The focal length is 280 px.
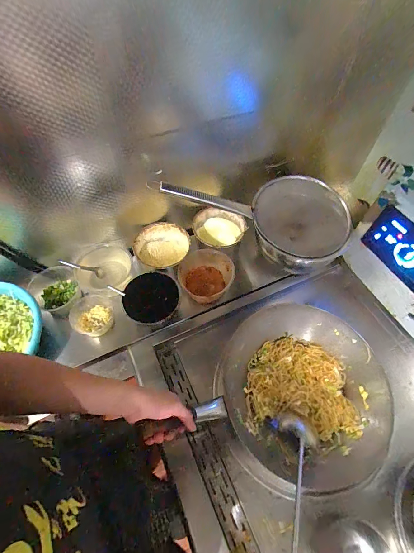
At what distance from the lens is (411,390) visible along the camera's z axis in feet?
2.826

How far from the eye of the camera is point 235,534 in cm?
63.5

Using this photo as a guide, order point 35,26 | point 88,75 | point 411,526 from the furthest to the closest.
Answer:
point 411,526, point 88,75, point 35,26

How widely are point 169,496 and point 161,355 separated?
0.364 m

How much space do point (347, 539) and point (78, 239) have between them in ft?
3.444

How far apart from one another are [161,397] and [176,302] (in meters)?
0.304

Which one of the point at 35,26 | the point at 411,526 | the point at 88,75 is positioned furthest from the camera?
the point at 411,526

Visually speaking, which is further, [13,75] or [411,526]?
[411,526]

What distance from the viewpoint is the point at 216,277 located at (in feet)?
2.918

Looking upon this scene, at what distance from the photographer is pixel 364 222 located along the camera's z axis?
0.831 m

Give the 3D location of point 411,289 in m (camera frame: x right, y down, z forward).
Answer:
(0.570, 0.037, 0.769)

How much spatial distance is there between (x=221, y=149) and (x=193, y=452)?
92.8 cm

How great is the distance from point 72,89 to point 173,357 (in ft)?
2.318

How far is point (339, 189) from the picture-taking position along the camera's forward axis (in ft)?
3.122

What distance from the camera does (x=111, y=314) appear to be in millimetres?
841

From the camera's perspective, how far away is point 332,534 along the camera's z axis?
641 millimetres

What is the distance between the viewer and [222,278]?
2.918ft

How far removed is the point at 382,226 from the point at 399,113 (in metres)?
0.280

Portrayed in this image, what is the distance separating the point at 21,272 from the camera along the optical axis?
816 millimetres

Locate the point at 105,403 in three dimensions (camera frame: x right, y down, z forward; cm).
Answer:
(-17.3, 21.7, 47.3)

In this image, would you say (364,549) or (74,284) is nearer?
(364,549)

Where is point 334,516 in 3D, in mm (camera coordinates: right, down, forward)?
(301, 565, 654)

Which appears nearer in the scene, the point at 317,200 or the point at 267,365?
the point at 267,365
